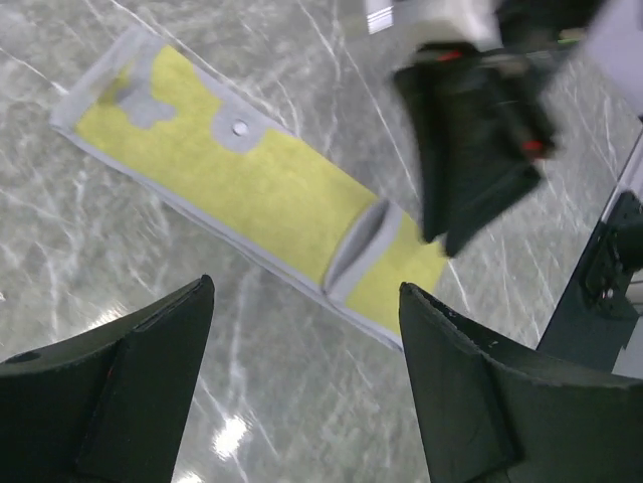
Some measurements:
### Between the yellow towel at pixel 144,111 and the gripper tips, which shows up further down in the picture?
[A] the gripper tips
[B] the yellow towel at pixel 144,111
A

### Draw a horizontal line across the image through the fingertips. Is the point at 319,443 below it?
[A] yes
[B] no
A

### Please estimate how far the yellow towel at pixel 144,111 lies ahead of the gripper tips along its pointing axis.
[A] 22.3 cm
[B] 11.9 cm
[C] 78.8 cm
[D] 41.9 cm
A

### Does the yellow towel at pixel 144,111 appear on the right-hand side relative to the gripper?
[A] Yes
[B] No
B

